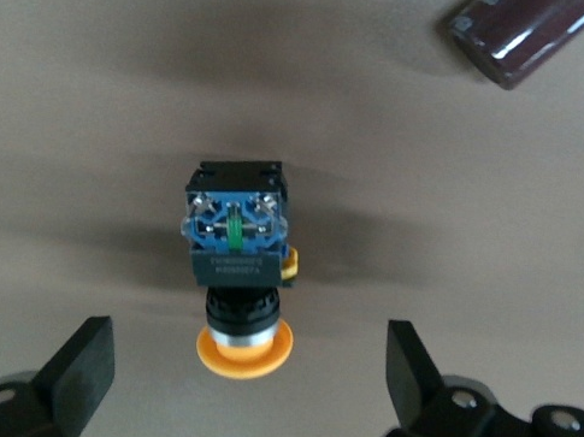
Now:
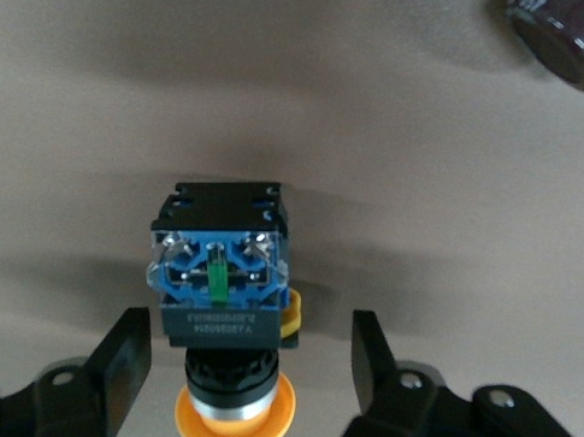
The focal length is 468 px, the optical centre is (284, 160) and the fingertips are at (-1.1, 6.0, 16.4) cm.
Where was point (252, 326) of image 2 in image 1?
[260, 268]
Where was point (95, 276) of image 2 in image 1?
[128, 239]
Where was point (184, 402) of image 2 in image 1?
[205, 333]
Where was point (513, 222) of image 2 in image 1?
[466, 194]
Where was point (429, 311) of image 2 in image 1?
[405, 266]
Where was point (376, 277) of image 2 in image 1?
[359, 238]
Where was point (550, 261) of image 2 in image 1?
[499, 227]
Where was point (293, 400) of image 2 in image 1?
[290, 336]
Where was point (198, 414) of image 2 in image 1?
[215, 343]
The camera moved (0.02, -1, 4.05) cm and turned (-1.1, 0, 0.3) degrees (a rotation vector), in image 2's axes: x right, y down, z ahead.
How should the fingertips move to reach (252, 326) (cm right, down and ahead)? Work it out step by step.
In image 1: (260, 268)
Lens distortion: small
Corrected for the turn = (260, 268) rotated by (1.1, 0, -0.3) degrees = (261, 259)
Disparity in y = 259 - 326 = -67 px
Pixels from centre = 259 - 160 = 99 px
Depth = (focal length * move down - pixels from centre * move ahead) / disparity = (468 * (-1) - 99 * 4.05) / (-67) = (-468 - 400.95) / (-67) = -868.95 / (-67) = 13.0 cm
Right of the camera = (x - centre x) * depth / focal length = (252 - 284) * 13.0 / 468 = -0.9 cm
Down from the camera = (y - centre y) * depth / focal length = (326 - 160) * 13.0 / 468 = 4.6 cm
Offset = (right, down, depth) - fingertips = (-0.9, 4.6, 13.0) - (-1.1, 6.0, 16.4) = (0.2, -1.4, -3.4) cm
Between the fingers? maybe
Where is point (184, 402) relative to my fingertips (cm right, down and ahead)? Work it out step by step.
In image 1: (205, 333)
Lens distortion: small
Corrected for the turn = (205, 333) rotated by (1.1, 0, -0.3) degrees = (206, 323)
Disparity in y = 323 - 402 = -79 px
Pixels from centre = 323 - 160 = 163 px
Depth = (focal length * move down - pixels from centre * move ahead) / disparity = (468 * (-1) - 163 * 4.05) / (-79) = (-468 - 660.15) / (-79) = -1128.15 / (-79) = 14.3 cm
Right of the camera = (x - centre x) * depth / focal length = (184 - 284) * 14.3 / 468 = -3.1 cm
Down from the camera = (y - centre y) * depth / focal length = (402 - 160) * 14.3 / 468 = 7.4 cm
Offset = (right, down, depth) - fingertips = (-3.1, 7.4, 14.3) - (-1.1, 6.0, 16.4) = (-2.0, 1.4, -2.1) cm
Between the fingers? maybe
